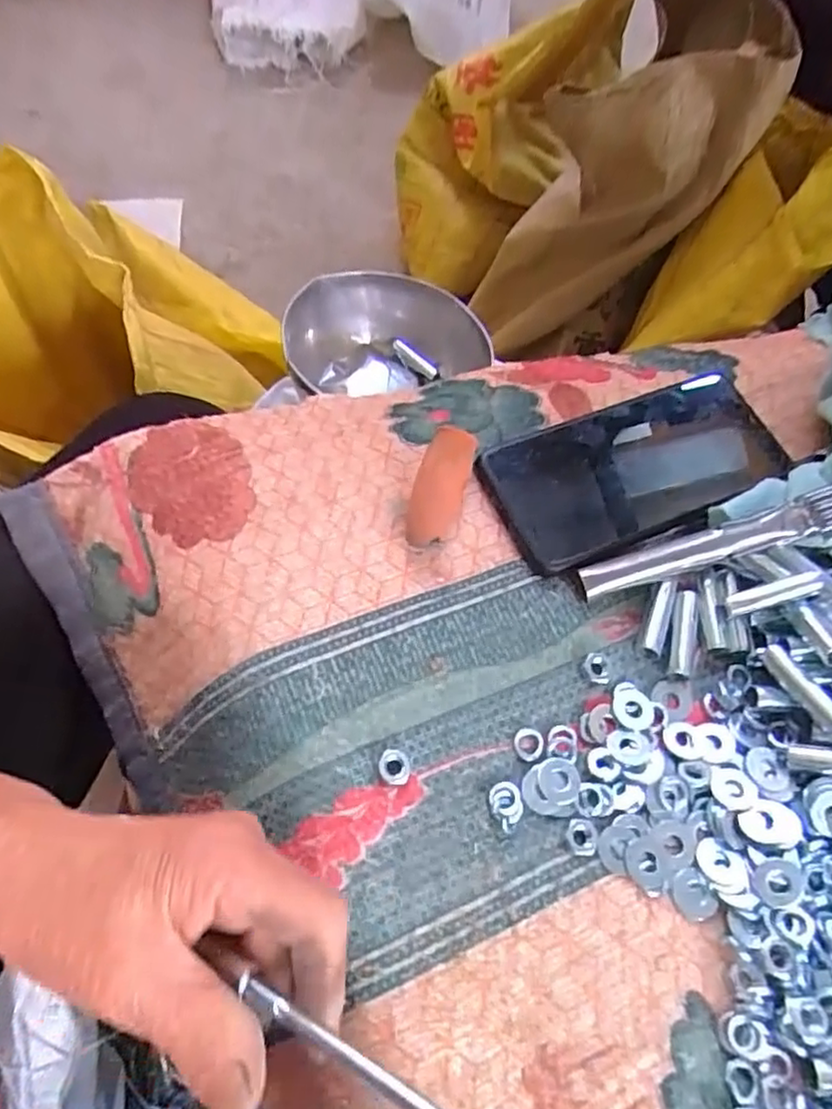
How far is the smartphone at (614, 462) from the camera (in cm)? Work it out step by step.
Edges: (501, 521), (760, 420)
True size parallel to the image plane ≈ 14.6 cm
Apparent size = √((760 − 501)² + (521 − 420)²) = 278 px
Focal length ≈ 680 px
Distance = focal length × true size ÷ apparent size = 680 × 14.6 ÷ 278 = 35.7 cm
